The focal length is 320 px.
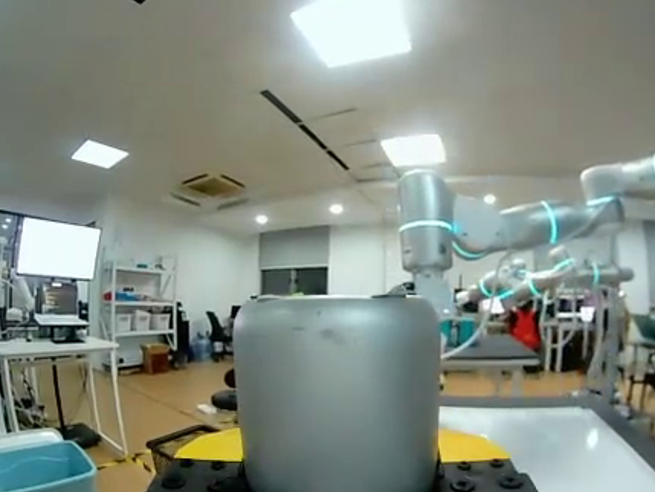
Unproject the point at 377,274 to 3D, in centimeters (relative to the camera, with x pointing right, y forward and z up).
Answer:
(84.5, 537.3, -47.0)

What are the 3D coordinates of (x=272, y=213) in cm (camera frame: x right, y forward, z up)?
(-88.9, 518.7, 54.2)

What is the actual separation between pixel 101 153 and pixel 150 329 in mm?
2534

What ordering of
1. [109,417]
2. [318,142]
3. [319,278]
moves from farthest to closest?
[319,278], [318,142], [109,417]

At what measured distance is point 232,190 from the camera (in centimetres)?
443.0

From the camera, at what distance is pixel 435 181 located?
0.57 m

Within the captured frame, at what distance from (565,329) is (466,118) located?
3.30 meters

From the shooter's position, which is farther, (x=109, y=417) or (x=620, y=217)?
(x=109, y=417)

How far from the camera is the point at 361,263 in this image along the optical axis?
5.49 meters

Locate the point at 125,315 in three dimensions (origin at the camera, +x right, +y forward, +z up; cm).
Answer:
(-280.5, 377.3, -85.1)

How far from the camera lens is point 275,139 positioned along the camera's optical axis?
10.299 ft

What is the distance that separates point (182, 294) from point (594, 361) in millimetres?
5421

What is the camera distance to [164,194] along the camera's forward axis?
14.444ft

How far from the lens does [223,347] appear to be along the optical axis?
536.1 cm

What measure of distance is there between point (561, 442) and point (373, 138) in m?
3.07

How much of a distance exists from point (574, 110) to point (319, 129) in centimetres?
236.7

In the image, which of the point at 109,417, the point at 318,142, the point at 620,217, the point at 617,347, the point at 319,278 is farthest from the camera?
the point at 319,278

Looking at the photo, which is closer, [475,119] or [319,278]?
[475,119]

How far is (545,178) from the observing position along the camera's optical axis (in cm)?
334.1

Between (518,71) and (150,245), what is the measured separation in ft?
16.82

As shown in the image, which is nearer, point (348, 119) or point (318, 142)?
point (348, 119)

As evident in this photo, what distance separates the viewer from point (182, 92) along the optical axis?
88.20 inches

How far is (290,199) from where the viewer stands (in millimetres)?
4669
